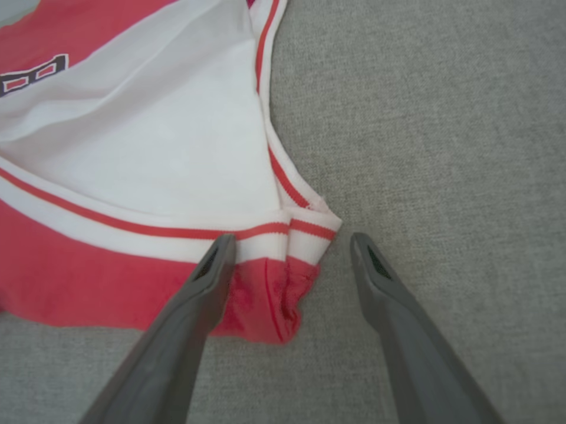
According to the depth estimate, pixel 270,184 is 111mm from the camera.
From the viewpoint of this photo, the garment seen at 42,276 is 125mm away.
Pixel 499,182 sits 92mm from the camera.
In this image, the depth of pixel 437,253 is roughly 92mm.
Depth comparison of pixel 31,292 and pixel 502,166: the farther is pixel 31,292.
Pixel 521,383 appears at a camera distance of 78mm.
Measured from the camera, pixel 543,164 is 90mm away.
